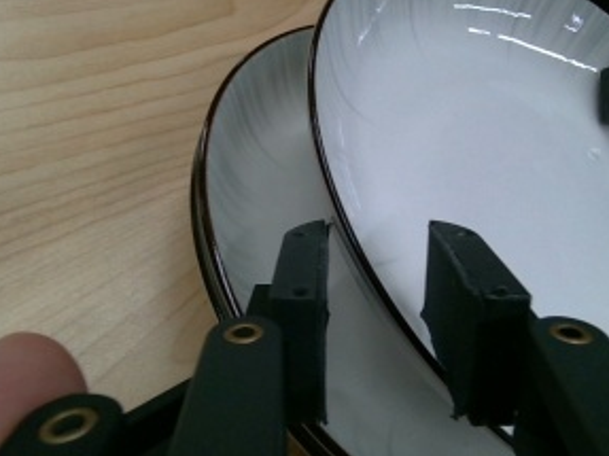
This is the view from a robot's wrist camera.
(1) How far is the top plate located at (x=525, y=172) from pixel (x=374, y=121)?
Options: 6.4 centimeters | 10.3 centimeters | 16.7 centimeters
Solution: 6.4 centimeters
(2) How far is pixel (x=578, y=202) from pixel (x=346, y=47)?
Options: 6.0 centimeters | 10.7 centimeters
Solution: 10.7 centimeters
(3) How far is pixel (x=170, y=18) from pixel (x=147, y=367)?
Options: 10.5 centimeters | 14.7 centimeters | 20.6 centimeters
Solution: 14.7 centimeters
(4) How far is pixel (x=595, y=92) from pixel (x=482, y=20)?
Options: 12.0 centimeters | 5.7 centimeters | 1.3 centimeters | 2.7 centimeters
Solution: 5.7 centimeters
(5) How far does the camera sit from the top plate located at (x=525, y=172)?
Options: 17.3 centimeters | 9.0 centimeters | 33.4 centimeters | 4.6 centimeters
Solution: 17.3 centimeters
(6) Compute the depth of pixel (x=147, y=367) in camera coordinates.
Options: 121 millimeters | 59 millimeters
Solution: 121 millimeters
